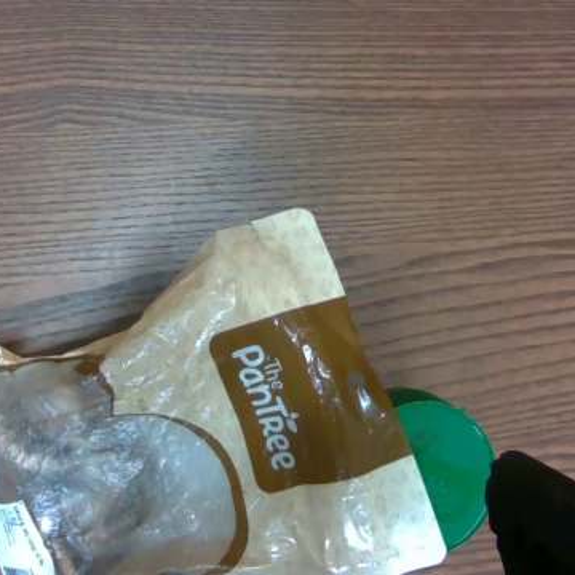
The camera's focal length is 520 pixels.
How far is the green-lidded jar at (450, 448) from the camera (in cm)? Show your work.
Physical span ≈ 5.8 cm
Endpoints: (429, 392), (479, 525)
Apparent span = sqrt((479 - 429)^2 + (525 - 392)^2) = 142 px
Distance = focal length * physical span / apparent span = 520 * 5.8 / 142 = 21.2 cm
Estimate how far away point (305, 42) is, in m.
0.283
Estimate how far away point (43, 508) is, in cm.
22.5
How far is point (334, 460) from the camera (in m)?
0.202
